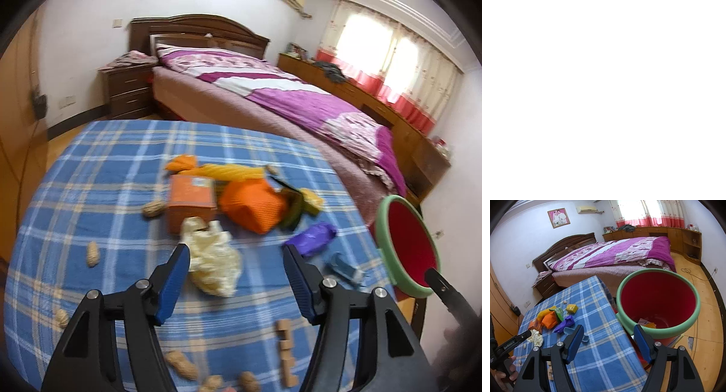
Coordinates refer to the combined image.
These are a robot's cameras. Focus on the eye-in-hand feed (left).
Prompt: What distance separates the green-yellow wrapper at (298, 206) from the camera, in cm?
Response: Somewhere near 21.6 cm.

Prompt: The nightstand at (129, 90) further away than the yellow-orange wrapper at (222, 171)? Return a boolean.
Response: true

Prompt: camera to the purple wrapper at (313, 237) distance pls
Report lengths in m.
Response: That's 0.206 m.

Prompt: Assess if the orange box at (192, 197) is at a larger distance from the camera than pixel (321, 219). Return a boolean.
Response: false

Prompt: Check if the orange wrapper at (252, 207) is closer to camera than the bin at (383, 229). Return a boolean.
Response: true

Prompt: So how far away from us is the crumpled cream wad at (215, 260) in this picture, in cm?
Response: Depth: 14.7 cm.

